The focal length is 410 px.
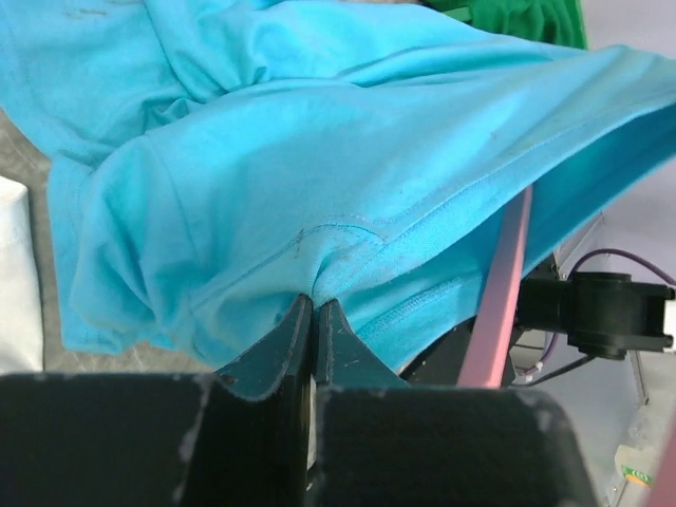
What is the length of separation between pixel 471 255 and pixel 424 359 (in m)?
0.245

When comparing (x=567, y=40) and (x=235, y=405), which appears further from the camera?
(x=567, y=40)

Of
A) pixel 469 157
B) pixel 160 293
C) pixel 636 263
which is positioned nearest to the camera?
pixel 469 157

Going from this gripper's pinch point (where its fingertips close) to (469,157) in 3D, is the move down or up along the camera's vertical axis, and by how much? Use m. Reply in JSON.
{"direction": "up", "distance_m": 0.058}

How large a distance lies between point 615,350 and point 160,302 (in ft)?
1.357

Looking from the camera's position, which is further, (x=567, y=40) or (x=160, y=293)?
(x=567, y=40)

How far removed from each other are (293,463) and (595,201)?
0.201 m

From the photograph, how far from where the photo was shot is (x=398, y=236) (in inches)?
5.97

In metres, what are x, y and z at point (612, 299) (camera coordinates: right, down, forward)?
(0.269, 0.042, 0.400)

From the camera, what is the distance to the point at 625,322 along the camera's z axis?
1.288ft

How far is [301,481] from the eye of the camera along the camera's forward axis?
0.078 meters

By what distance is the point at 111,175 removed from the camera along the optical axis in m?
0.206

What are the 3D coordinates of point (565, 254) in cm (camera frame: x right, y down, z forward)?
(33.5, -0.3, 60.1)

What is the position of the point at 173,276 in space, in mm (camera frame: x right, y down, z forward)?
(-86, 11, 218)

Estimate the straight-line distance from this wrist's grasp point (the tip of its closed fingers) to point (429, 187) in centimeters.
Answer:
6.3

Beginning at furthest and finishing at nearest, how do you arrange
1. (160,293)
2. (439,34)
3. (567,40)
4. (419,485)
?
(567,40) > (439,34) > (160,293) > (419,485)

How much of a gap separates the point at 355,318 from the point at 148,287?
0.114 metres

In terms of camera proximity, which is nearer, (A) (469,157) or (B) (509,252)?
(A) (469,157)

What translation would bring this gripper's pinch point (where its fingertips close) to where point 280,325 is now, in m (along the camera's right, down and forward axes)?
(-0.009, 0.001, -0.038)

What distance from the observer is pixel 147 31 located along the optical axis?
0.242m

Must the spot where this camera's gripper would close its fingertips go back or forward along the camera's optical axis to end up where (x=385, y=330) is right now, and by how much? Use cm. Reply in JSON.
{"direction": "forward", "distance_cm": 3.1}

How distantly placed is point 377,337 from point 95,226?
149 millimetres

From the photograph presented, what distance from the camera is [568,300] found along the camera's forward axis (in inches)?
17.43

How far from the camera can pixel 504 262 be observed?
192 mm

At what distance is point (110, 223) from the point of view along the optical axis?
0.209 m

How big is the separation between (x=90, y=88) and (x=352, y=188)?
0.567 ft

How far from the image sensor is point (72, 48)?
0.224m
